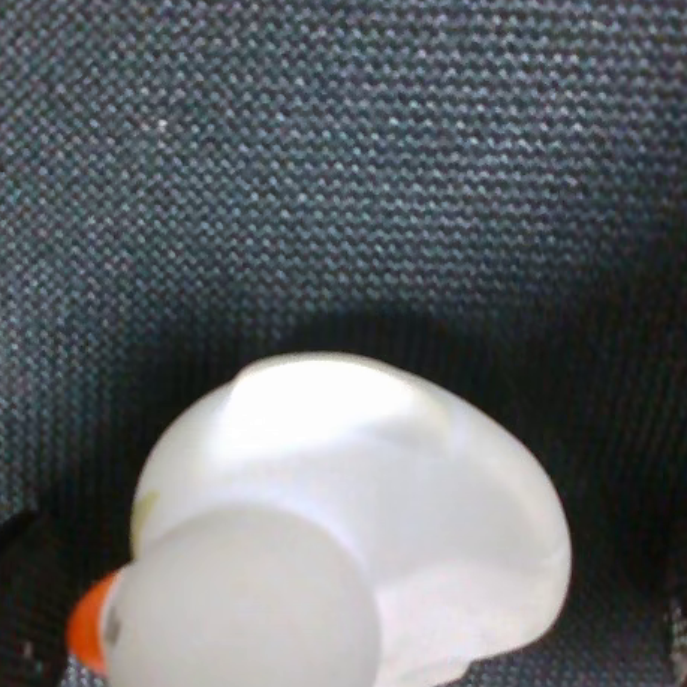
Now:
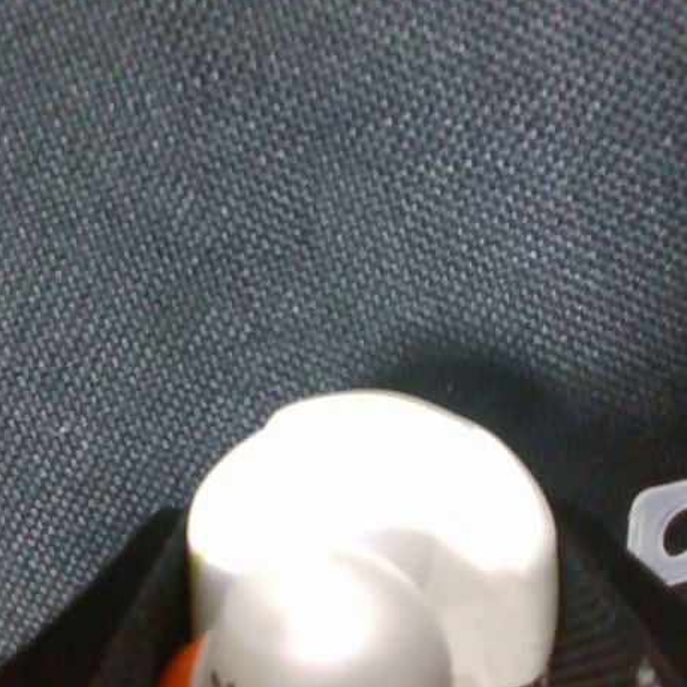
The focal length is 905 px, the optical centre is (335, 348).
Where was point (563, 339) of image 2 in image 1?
out of view
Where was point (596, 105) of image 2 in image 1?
out of view
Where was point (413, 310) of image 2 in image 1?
out of view
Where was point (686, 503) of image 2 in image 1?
out of view
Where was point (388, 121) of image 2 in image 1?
out of view
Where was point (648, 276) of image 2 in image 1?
out of view
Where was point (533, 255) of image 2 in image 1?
out of view
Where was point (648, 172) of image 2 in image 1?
out of view
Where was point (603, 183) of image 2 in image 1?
out of view
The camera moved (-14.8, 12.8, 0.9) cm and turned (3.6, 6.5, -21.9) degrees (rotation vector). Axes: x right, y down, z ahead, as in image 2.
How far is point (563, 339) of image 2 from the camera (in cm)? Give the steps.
In image 1: out of view, so can't triangulate
Estimated depth ≈ 14.2 cm
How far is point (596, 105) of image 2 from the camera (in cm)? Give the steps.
In image 1: out of view, so can't triangulate
Estimated depth ≈ 13.3 cm
